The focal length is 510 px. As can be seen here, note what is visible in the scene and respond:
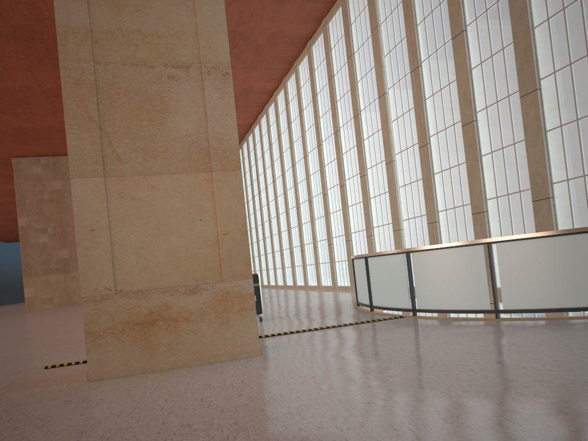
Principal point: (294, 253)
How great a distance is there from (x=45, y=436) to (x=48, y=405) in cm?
168

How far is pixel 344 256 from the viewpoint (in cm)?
3339

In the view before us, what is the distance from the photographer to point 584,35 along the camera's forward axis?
14526 mm

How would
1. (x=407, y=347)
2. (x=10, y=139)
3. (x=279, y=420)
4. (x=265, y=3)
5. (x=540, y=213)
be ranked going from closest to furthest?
(x=279, y=420) → (x=407, y=347) → (x=540, y=213) → (x=265, y=3) → (x=10, y=139)

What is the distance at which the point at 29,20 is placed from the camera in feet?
96.0

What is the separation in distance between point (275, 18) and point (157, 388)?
2965 cm

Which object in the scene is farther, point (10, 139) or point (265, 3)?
point (10, 139)

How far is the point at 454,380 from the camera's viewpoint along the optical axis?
6205 mm

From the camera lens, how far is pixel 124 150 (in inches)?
359

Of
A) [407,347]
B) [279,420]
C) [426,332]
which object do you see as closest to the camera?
[279,420]

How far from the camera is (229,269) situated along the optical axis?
374 inches

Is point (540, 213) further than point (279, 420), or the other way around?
point (540, 213)

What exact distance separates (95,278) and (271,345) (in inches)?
149

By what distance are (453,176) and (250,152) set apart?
38846mm

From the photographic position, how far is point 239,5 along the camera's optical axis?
3002cm

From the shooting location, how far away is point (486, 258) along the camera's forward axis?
1942 cm

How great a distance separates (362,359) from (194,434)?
3656mm

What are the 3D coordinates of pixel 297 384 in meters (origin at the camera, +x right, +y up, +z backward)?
(0.05, -1.77, -6.87)

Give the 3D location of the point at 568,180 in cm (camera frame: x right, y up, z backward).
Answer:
(841, 224, -1556)

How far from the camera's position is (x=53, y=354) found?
1327cm

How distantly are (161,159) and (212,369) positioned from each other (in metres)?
3.88

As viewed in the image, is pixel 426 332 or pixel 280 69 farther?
pixel 280 69

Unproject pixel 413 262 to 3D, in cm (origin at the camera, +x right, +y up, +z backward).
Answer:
(302, -21, -1288)
